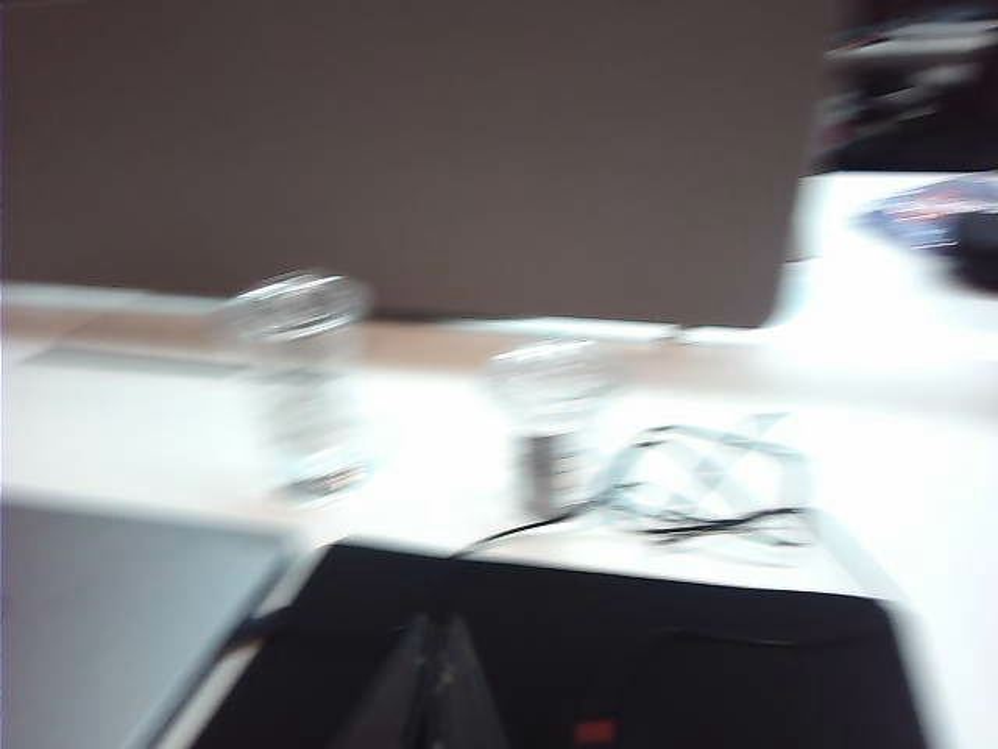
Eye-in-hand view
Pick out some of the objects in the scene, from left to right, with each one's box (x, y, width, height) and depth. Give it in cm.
- gray laptop: [2, 496, 285, 253], 40.9 cm
- gray laptop: [3, 0, 828, 326], 64.9 cm
- black object: [195, 545, 730, 204], 38.8 cm
- clear glass jar: [225, 272, 143, 227], 45.2 cm
- plastic bag: [861, 172, 137, 82], 95.2 cm

